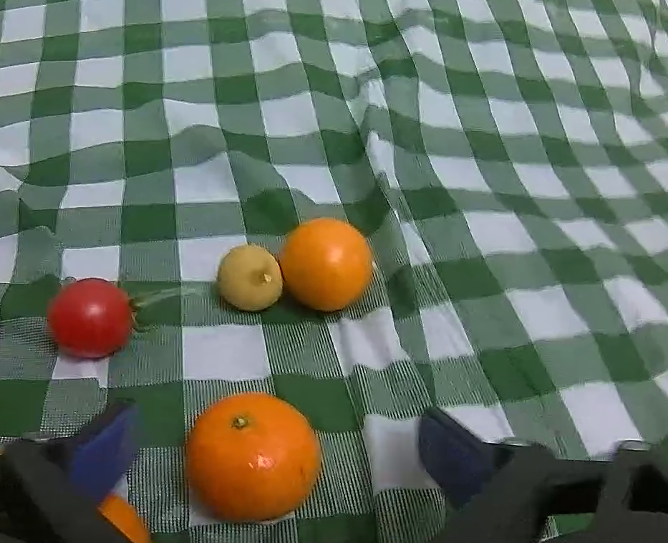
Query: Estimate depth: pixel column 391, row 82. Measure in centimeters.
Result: It's roughly 33.3 cm from the lens.
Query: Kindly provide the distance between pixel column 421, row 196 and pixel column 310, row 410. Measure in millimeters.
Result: About 152 mm.
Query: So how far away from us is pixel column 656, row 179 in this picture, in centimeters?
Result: About 34.0 cm.
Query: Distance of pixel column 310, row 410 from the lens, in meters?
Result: It's roughly 0.179 m from the lens.
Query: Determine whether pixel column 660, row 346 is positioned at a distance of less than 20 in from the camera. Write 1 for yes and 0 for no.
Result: 1
